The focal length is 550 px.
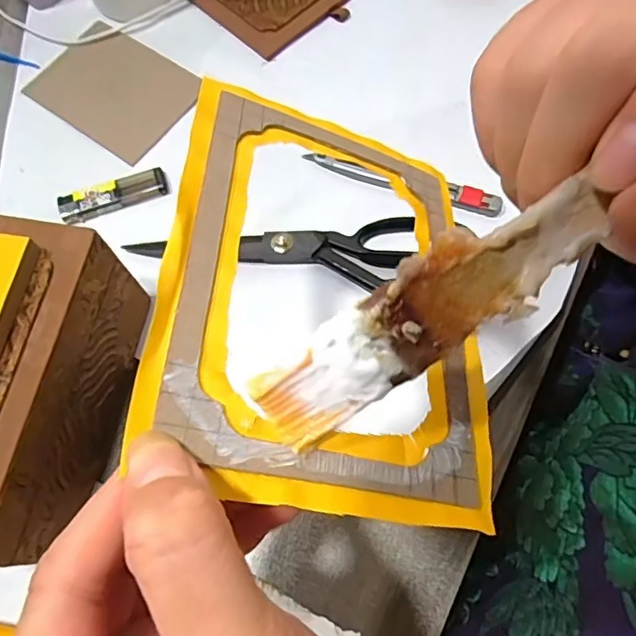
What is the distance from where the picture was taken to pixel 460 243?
128 millimetres

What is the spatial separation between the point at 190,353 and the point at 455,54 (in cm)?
45.1

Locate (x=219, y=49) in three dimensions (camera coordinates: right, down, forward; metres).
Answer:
(-0.085, -0.231, 0.468)

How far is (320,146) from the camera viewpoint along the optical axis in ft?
0.687

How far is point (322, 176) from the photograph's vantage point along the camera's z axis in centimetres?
42.9

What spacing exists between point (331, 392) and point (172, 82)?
1.350 feet

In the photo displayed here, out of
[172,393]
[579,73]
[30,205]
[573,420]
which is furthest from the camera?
[30,205]

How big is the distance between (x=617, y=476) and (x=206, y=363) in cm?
18.4

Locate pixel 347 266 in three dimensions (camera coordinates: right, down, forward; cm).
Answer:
(2.0, -3.6, 38.4)

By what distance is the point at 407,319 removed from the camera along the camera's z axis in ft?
0.440

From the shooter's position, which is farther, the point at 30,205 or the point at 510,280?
the point at 30,205

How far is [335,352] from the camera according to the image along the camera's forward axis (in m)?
0.136

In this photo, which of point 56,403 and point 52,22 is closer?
point 56,403

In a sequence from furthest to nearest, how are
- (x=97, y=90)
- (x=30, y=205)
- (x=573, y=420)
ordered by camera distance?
(x=97, y=90), (x=30, y=205), (x=573, y=420)

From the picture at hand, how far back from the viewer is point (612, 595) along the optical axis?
0.215 meters

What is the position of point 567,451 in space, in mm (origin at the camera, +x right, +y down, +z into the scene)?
(123, 66, 271)

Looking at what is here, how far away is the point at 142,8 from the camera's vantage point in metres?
0.497

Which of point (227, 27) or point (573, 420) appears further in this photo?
point (227, 27)

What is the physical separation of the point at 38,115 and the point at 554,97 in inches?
18.29

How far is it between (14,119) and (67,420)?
0.298 m

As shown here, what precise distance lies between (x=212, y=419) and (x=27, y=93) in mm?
455

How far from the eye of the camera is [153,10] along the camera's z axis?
493 mm

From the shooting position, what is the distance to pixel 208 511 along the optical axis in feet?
0.359
